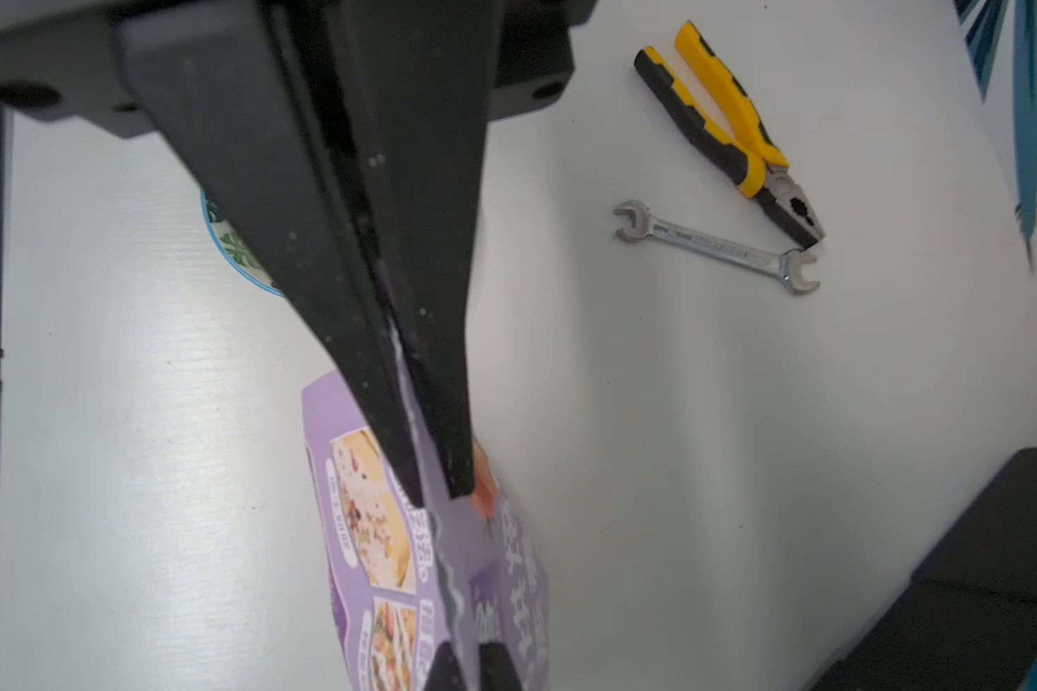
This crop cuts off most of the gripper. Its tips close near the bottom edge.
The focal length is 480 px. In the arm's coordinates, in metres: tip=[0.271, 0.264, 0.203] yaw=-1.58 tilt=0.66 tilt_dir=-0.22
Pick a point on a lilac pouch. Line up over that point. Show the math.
Lilac pouch: at (407, 561)
Spot straight below the gripper: (418, 546)
Gap right in the image ≈ -0.012 m
Gap up in the image ≈ 0.015 m (measured parallel to the ground, though from here the point appears below the landing spot)
Image right, in the arm's axes = (cos(yaw), sin(yaw)) = (cos(-1.58), sin(-1.58)) = (-0.009, -1.000)
Image up, in the arm's axes = (-sin(yaw), cos(yaw)) = (1.000, -0.009)
Move = gap right · image right + gap up · image up = -0.012 · (-0.009, -1.000) + 0.015 · (1.000, -0.009) = (0.015, 0.012) m
Goal = tip + move = (0.271, 0.264) + (0.015, 0.012) = (0.286, 0.276) m
Length of the move = √(0.015² + 0.012²) = 0.019 m
Lined up to begin with (within 0.02 m)? 0.019 < 0.02, so yes
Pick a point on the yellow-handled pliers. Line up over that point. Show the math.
Yellow-handled pliers: at (747, 157)
Spot straight below the gripper: (418, 546)
Gap right in the image ≈ 0.217 m
Gap up in the image ≈ 0.244 m
Image right, in the arm's axes = (cos(yaw), sin(yaw)) = (cos(-1.58), sin(-1.58)) = (-0.009, -1.000)
Image up, in the arm's axes = (-sin(yaw), cos(yaw)) = (1.000, -0.009)
Move = gap right · image right + gap up · image up = 0.217 · (-0.009, -1.000) + 0.244 · (1.000, -0.009) = (0.242, -0.219) m
Goal = tip + move = (0.271, 0.264) + (0.242, -0.219) = (0.513, 0.045) m
Length of the move = √(0.242² + (-0.219)²) = 0.326 m
Lined up to begin with (within 0.02 m)? 0.326 ≥ 0.02, so no
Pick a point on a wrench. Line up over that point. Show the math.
Wrench: at (780, 266)
Spot straight below the gripper: (418, 546)
Gap right in the image ≈ 0.246 m
Gap up in the image ≈ 0.176 m
Image right, in the arm's axes = (cos(yaw), sin(yaw)) = (cos(-1.58), sin(-1.58)) = (-0.009, -1.000)
Image up, in the arm's axes = (-sin(yaw), cos(yaw)) = (1.000, -0.009)
Move = gap right · image right + gap up · image up = 0.246 · (-0.009, -1.000) + 0.176 · (1.000, -0.009) = (0.174, -0.248) m
Goal = tip + move = (0.271, 0.264) + (0.174, -0.248) = (0.445, 0.016) m
Length of the move = √(0.174² + (-0.248)²) = 0.303 m
Lined up to begin with (within 0.02 m)? 0.303 ≥ 0.02, so no
